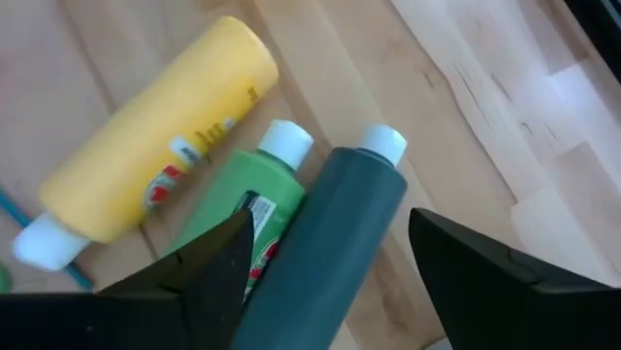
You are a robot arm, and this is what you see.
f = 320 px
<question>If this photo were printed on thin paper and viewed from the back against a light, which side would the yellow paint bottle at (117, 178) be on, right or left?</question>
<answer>right</answer>
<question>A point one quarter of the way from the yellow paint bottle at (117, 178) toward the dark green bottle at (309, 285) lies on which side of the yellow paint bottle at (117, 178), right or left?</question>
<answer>right</answer>
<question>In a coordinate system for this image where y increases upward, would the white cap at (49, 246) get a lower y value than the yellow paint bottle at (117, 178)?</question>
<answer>yes</answer>
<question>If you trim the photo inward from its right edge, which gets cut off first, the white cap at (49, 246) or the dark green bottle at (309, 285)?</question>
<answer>the dark green bottle</answer>
